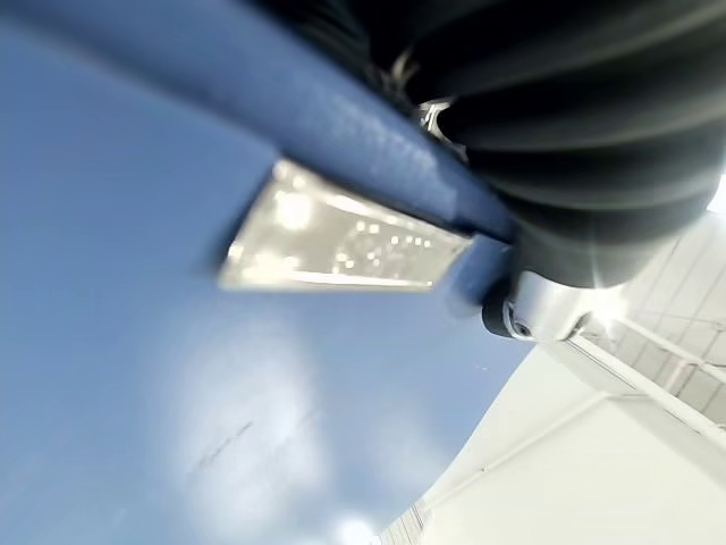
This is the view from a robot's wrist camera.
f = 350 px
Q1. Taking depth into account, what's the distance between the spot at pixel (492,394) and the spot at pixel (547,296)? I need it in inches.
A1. about 3.7 inches

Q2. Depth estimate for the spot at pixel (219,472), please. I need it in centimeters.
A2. about 8.2 centimeters

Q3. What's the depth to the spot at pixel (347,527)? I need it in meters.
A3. about 0.163 meters

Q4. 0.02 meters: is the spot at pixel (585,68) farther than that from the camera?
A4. yes

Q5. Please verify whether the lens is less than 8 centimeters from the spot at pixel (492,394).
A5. no

